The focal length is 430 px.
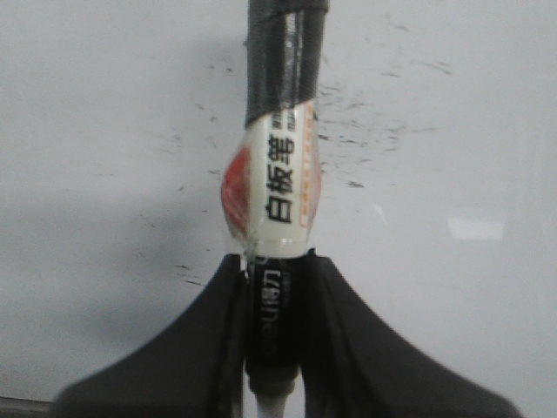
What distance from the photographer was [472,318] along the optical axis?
0.257 meters

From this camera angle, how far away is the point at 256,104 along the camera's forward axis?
10.3cm

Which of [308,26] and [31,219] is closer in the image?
[308,26]

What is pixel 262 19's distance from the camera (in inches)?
3.91

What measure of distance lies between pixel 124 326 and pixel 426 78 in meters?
0.233

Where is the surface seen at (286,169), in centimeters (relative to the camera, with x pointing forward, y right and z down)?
(10.3, 0.2, -0.5)

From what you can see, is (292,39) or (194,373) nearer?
(194,373)

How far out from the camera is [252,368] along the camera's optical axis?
0.109 metres

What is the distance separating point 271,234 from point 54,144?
5.96 inches

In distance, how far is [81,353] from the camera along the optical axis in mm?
299

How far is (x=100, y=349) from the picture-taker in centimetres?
29.6

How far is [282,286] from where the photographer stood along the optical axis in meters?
0.107

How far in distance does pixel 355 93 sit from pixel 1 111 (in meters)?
0.162

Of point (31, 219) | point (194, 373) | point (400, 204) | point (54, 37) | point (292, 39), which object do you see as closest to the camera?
point (194, 373)

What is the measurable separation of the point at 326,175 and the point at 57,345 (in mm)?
228

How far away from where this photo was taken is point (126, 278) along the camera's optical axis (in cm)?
25.4

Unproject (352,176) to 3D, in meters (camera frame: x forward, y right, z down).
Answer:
(0.203, 0.035, -0.006)

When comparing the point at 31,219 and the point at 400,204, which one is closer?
the point at 400,204

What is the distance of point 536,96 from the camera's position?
0.584 feet

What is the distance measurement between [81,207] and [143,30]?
0.340 ft

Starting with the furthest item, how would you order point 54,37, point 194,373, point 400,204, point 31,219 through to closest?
point 31,219 → point 400,204 → point 54,37 → point 194,373

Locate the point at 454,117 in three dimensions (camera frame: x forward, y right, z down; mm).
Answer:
(184, 75, -31)

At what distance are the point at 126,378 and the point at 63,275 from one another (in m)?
0.222
